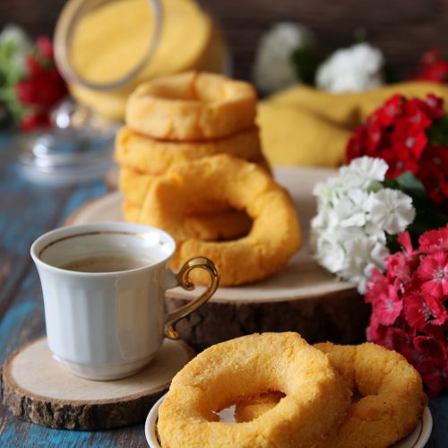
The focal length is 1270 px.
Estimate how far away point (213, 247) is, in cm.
65.6
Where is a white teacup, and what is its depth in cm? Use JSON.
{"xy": [112, 296], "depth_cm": 58.2}
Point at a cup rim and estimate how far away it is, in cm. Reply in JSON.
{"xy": [94, 230], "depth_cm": 62.1}
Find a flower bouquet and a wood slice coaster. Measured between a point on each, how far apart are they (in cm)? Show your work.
Flower bouquet: pixel (357, 220), depth ≈ 64.4 cm
Wood slice coaster: pixel (274, 294), depth ≈ 64.5 cm
Gap in the image plane ≈ 5.6 cm
Depth gap = 64.5 − 64.4 = 0.1 cm
Total distance = √(gap in the image plane² + depth gap²) = √(5.6² + 0.1²) = 5.6 cm
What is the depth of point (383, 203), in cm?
63.8
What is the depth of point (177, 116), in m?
0.693
